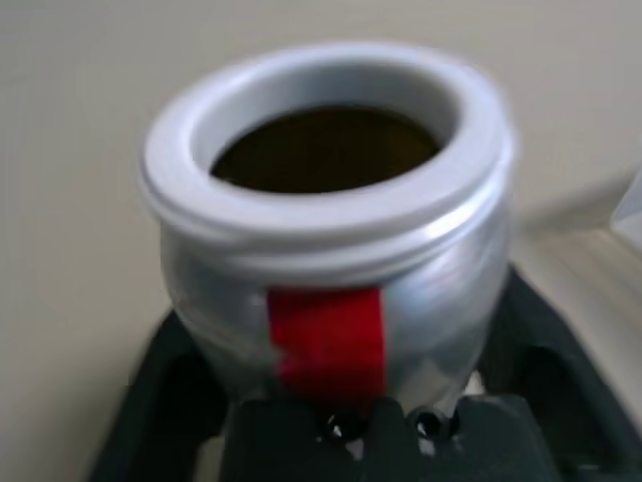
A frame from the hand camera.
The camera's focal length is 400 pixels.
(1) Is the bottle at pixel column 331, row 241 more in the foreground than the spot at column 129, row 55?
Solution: Yep
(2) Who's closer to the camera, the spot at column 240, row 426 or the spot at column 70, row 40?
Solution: The spot at column 240, row 426
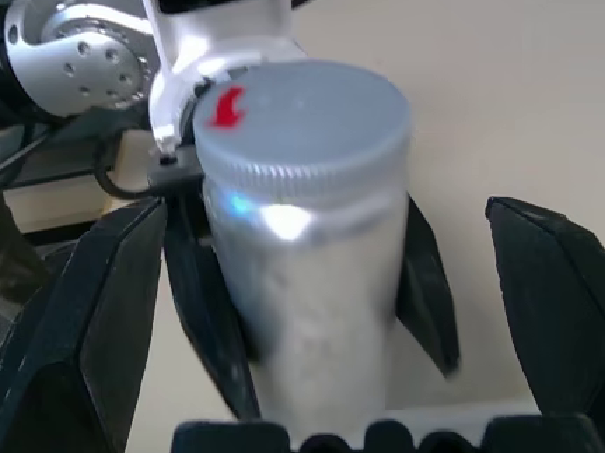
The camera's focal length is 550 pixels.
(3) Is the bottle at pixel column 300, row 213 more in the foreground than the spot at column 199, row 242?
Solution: Yep
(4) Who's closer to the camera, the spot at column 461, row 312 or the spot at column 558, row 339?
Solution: The spot at column 558, row 339
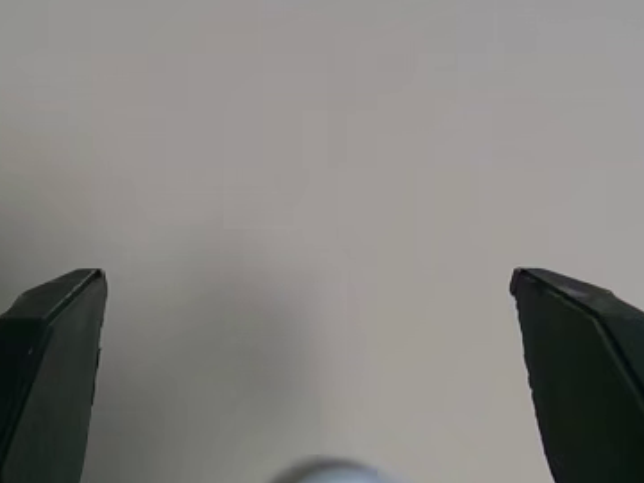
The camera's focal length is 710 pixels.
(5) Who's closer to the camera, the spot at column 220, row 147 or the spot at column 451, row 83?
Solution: The spot at column 220, row 147
